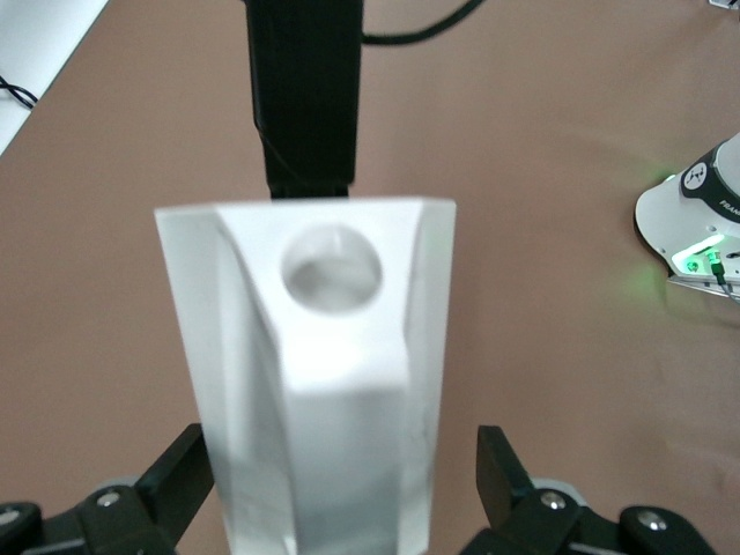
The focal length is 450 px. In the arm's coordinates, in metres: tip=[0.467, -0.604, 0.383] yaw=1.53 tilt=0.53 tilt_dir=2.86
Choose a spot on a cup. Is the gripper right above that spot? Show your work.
Cup: at (318, 383)
Where the gripper would land: (345, 451)
Gap right in the image ≈ -0.010 m
Gap up in the image ≈ 0.009 m
Image right, in the arm's axes = (cos(yaw), sin(yaw)) = (cos(1.53), sin(1.53)) = (0.041, 0.999)
Image up, in the arm's axes = (-sin(yaw), cos(yaw)) = (-0.999, 0.041)
Move = gap right × image right + gap up × image up = -0.010 × (0.041, 0.999) + 0.009 × (-0.999, 0.041) = (-0.009, -0.010) m
New position = tip + move = (0.467, -0.604) + (-0.009, -0.010) = (0.458, -0.614) m
Distance to move = √((-0.009)² + (-0.010)²) = 0.013 m
Lined up (within 0.02 m)? 0.013 < 0.02, so yes
